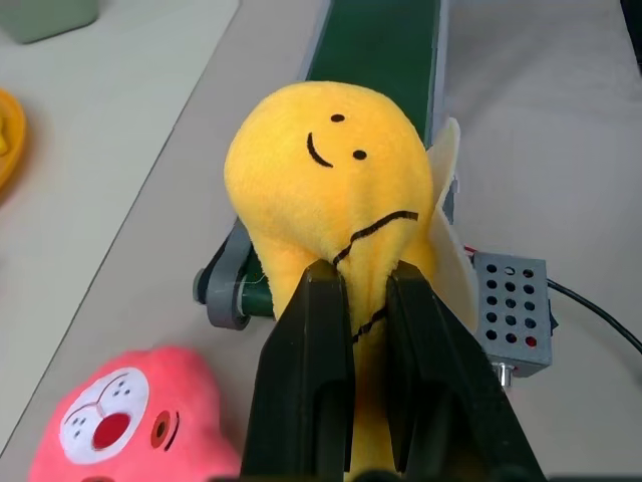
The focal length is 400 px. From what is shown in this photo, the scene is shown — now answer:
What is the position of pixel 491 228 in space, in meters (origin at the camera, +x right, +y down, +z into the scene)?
(0.113, -0.011, 0.261)

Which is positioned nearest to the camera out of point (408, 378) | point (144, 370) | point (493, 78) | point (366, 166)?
point (408, 378)

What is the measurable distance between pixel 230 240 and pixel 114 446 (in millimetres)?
102

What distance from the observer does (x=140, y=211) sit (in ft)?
0.99

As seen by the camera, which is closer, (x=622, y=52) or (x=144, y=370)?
(x=144, y=370)

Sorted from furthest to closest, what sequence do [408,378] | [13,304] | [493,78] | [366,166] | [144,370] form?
[493,78]
[13,304]
[144,370]
[366,166]
[408,378]

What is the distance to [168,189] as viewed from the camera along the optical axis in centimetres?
30.9

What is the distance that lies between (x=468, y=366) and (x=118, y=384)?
6.92 inches

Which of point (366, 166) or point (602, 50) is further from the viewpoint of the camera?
point (602, 50)

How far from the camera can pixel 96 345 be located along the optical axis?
249mm

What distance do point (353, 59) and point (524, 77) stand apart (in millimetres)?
168

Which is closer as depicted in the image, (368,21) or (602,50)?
(368,21)

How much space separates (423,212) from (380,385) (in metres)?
0.04

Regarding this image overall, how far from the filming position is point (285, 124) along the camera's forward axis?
0.308 feet

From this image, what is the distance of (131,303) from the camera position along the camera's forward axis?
0.26m

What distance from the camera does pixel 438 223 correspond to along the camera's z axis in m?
0.10

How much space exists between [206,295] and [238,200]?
0.10m

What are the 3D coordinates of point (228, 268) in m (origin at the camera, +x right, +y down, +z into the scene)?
(-0.043, 0.011, 0.185)

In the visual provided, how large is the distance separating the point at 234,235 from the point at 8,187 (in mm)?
257

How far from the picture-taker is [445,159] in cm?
10.9

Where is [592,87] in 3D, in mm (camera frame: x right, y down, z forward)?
(223, -129, 319)

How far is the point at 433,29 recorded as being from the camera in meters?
0.27

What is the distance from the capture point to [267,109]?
9.8 cm
